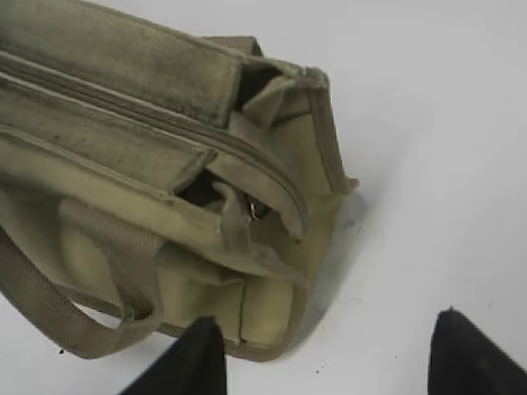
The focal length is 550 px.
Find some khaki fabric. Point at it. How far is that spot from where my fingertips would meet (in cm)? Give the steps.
Where the fingertips would meet: at (328, 361), depth: about 12.1 cm
Khaki fabric: at (159, 182), depth: about 23.9 cm
Ahead = object depth - fingertip depth = 23.9 - 12.1 = 11.8 cm
Right of the fingertips: about -7.4 cm
Down from the fingertips: about -5.3 cm
Total distance = sqrt(ahead^2 + right^2 + down^2) = sqrt(11.8^2 + (-7.4)^2 + (-5.3)^2) = 14.9 cm
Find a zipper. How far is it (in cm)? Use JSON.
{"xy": [130, 108], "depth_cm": 25.7}
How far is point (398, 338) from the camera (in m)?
0.388
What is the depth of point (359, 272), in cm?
41.1
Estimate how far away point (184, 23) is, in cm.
52.7
